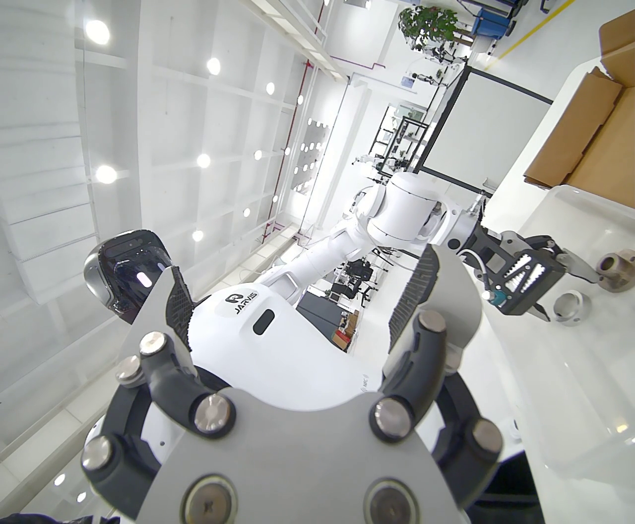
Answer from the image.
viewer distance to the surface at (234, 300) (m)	0.48
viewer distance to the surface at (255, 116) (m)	5.40
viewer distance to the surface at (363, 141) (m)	6.23
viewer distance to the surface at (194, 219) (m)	5.26
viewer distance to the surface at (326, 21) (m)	5.45
